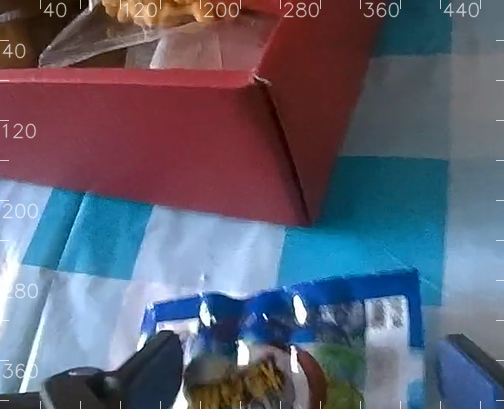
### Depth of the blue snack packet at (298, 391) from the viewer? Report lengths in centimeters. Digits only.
13.2

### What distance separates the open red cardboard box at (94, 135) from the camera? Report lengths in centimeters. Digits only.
18.9

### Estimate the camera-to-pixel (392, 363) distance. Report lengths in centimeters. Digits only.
13.3

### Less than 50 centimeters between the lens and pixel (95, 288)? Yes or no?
Yes.

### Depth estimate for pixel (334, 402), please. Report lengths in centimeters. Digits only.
13.1

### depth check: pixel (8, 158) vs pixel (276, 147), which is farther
pixel (8, 158)

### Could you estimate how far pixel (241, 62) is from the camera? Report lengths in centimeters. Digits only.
21.9

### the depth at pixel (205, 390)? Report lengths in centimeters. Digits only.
13.7

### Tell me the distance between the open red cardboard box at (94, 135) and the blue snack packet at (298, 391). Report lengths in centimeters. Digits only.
11.1

